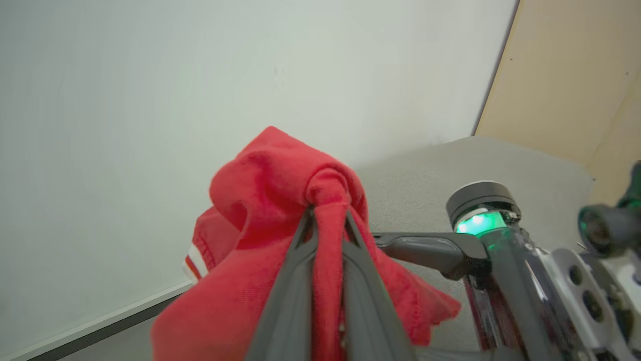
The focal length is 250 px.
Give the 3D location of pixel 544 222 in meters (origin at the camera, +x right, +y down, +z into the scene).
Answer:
(0.512, 0.071, 0.539)

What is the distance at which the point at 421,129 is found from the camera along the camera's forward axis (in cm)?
111.1

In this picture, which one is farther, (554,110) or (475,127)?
(475,127)

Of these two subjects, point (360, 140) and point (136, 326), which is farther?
point (360, 140)

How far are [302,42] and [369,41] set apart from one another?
0.24 meters

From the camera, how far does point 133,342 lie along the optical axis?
56.8 centimetres

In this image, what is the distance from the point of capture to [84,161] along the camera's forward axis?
1.397ft

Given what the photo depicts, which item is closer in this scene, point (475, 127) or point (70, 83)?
point (70, 83)

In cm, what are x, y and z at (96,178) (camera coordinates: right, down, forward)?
(-42.4, -2.4, 44.8)

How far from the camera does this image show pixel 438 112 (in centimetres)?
114.5

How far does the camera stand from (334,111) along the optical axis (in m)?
0.75

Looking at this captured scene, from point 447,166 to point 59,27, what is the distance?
965 millimetres

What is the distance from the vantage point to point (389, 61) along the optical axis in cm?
80.8

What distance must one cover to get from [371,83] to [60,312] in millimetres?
999

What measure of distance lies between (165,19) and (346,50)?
0.45 metres

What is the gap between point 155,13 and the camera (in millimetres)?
409

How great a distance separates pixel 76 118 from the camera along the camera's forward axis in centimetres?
39.8

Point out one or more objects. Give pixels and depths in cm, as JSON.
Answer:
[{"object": "beige panel", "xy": [576, 75], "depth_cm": 91.5}]
